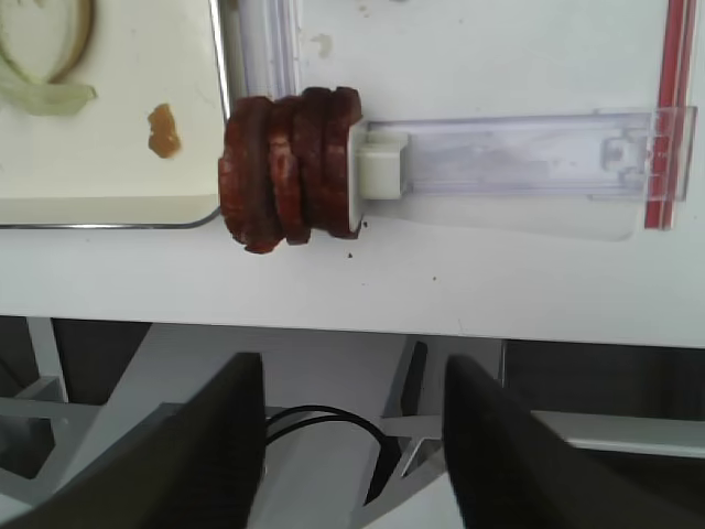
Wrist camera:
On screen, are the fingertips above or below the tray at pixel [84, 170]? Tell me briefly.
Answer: The fingertips appear below the tray at pixel [84, 170] in the 2D image.
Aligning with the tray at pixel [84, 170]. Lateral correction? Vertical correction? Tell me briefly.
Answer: 5.4 inches to the left and 0.1 inches up.
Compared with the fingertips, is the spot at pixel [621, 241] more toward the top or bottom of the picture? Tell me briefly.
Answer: The spot at pixel [621, 241] is nearer the top of the picture than the fingertips.
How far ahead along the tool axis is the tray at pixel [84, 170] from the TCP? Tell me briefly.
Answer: Looks like 6.7 inches.
